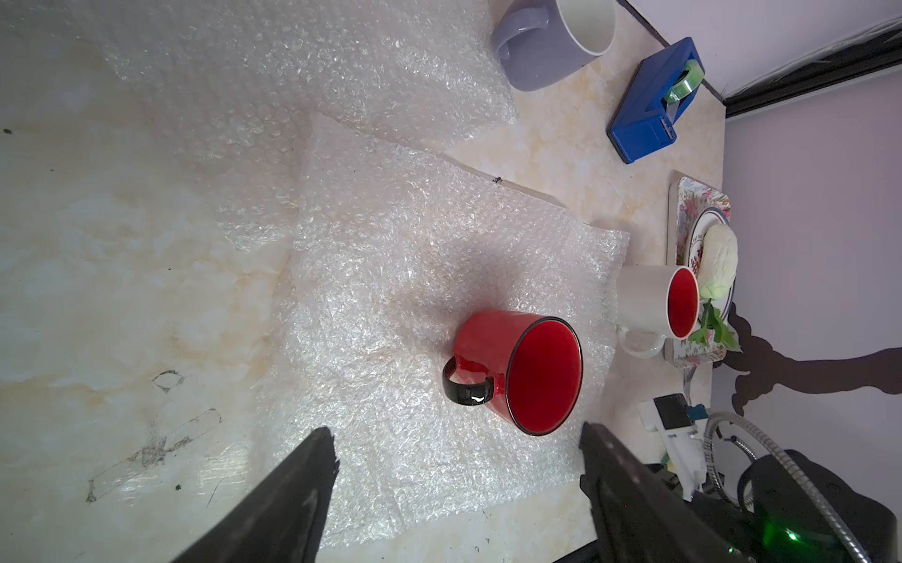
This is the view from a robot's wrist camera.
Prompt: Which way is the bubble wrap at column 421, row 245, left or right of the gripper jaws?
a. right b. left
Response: b

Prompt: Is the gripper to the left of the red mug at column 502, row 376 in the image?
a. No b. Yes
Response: b

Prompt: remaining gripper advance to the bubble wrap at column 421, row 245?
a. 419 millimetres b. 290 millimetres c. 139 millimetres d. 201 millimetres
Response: d

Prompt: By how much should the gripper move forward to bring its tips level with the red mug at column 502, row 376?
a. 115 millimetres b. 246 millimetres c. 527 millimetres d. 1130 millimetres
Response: a

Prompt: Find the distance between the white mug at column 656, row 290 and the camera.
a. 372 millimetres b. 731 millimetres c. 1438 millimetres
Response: a

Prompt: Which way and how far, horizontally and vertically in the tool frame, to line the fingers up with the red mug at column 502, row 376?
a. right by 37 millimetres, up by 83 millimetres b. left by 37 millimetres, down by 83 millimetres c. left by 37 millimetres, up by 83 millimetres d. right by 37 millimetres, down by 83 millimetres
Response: d

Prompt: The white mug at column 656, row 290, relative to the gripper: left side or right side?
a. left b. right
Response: b

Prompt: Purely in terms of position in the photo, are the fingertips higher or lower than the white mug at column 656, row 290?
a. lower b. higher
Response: a

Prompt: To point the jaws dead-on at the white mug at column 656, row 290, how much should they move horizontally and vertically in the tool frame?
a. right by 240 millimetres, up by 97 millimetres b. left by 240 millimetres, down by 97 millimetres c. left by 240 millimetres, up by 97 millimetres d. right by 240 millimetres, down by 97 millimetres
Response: d

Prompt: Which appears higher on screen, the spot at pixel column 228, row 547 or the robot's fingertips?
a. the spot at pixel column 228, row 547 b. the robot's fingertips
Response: b

